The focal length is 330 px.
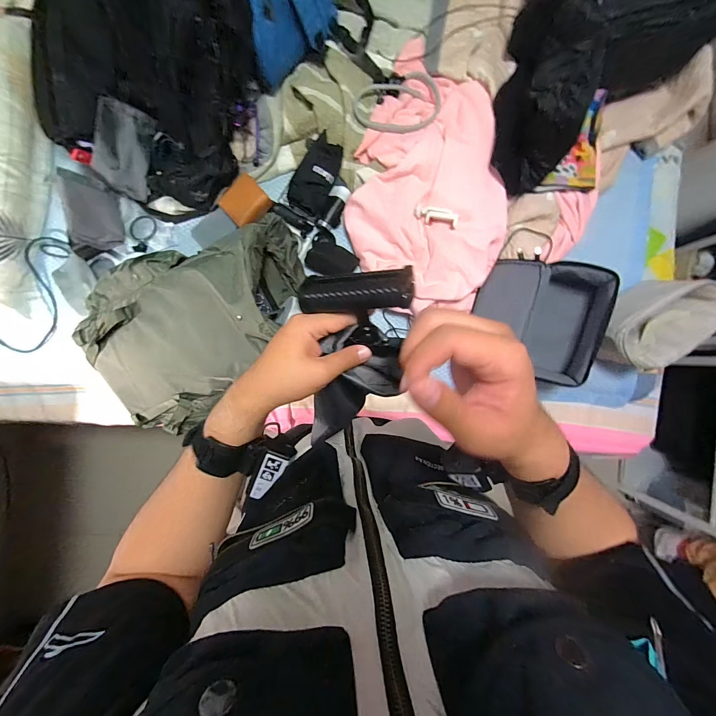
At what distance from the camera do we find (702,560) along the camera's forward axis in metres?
1.176

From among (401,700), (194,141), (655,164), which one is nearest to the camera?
(401,700)

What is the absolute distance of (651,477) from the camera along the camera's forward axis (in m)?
1.375

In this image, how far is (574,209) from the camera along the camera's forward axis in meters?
0.798

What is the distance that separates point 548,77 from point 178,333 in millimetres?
888

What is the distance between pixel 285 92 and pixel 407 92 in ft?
0.965

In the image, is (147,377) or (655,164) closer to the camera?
(147,377)

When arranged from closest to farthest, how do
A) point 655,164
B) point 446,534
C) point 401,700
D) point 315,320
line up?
1. point 401,700
2. point 446,534
3. point 315,320
4. point 655,164

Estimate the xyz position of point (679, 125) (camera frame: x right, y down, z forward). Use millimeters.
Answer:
(789, -571, 816)

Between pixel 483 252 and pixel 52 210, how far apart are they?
1071mm

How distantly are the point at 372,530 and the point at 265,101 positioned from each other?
3.040ft

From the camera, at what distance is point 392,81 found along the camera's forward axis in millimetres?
813

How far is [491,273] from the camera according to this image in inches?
31.50

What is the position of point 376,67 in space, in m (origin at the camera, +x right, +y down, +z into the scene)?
(0.046, -0.712, 0.816)

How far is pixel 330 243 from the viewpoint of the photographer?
2.803 ft

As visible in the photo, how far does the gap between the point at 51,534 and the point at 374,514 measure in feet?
5.550

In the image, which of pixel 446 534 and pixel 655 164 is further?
pixel 655 164

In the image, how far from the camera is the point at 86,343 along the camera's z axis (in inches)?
26.43

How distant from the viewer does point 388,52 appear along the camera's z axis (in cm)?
83.8

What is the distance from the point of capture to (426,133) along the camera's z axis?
0.769 metres

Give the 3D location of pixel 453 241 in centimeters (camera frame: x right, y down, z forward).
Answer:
(22.8, -27.9, 79.6)

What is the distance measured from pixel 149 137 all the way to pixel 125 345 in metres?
0.478

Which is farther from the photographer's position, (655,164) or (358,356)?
(655,164)
